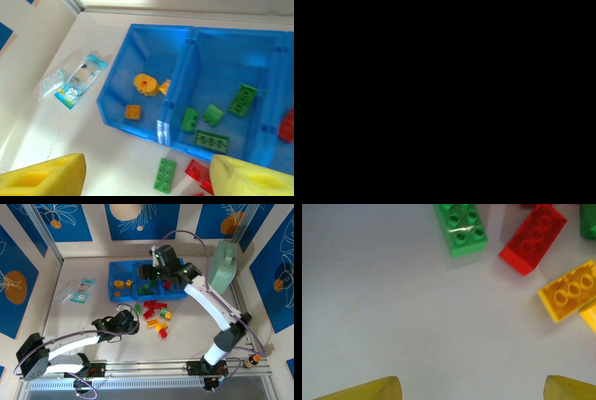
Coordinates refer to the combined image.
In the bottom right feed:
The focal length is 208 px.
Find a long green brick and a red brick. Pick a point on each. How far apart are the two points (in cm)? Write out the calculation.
Long green brick: at (459, 217), depth ≈ 16.7 cm
Red brick: at (534, 235), depth ≈ 18.3 cm
Offset in the image plane ≈ 6.6 cm
Depth offset = 18.3 - 16.7 = 1.6 cm
Straight-line distance = sqrt(offset in the image plane^2 + depth offset^2) = sqrt(6.6^2 + 1.6^2) = 6.8 cm
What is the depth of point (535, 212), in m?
0.187
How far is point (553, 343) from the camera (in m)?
0.194
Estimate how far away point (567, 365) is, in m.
0.194
